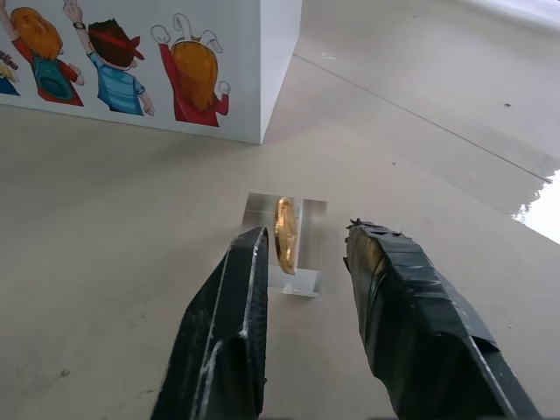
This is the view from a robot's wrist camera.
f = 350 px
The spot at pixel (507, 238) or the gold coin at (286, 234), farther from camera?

the spot at pixel (507, 238)

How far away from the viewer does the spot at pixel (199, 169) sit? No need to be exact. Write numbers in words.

sixteen centimetres

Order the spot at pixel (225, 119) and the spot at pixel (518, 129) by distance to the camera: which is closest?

the spot at pixel (225, 119)

